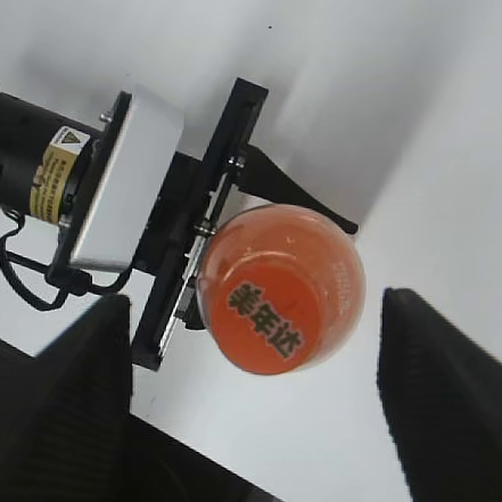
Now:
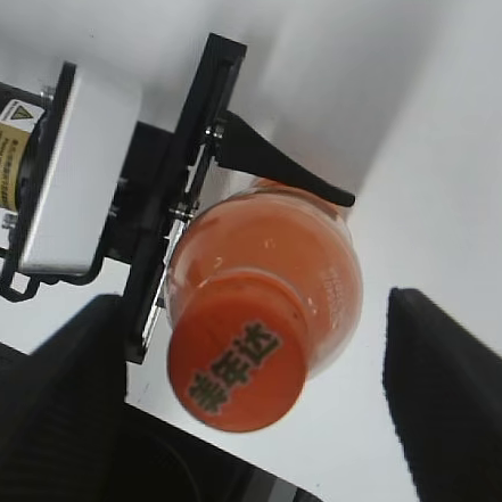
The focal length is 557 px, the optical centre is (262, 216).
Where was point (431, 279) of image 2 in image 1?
hidden
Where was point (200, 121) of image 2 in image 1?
[224, 153]
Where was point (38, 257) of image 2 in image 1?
[87, 252]
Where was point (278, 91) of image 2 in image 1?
[292, 131]
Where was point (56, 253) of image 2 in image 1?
[103, 249]
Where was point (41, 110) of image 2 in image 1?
[87, 137]
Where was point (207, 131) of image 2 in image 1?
[230, 161]
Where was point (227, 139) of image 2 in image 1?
[248, 167]
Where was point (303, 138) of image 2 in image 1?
[313, 174]
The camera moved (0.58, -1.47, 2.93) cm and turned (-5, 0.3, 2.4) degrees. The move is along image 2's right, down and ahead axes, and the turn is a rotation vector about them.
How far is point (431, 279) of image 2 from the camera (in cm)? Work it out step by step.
Same point in image 1: hidden, so can't triangulate
Depth by eye ~ 34.2 cm
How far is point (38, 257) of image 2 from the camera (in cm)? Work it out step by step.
Same point in image 1: (87, 252)
Lens distortion: small
Corrected for the turn = (87, 252) rotated by (5, -0.3, -2.4) degrees = (85, 211)
Shift in x = 85 - 38 = 47 px
Pixels from centre = 85 - 262 = -177 px
Depth = (focal length * move right - pixels from centre * move ahead) / shift = (557 * 0.58 - (-177) * 2.93) / 47 = (323.06 - (-518.61)) / 47 = 841.67 / 47 = 17.9 cm
